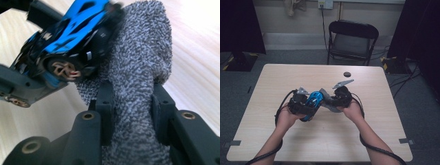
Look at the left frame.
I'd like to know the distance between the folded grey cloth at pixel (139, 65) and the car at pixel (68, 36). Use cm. 4.3 centimetres.
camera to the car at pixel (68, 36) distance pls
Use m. 0.088 metres.
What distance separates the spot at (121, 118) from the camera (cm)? 8.2 centimetres.
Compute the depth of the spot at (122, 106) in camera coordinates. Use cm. 8.4 centimetres.
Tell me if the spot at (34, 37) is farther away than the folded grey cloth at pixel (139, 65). Yes.
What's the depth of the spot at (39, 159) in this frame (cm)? 5.1 centimetres.
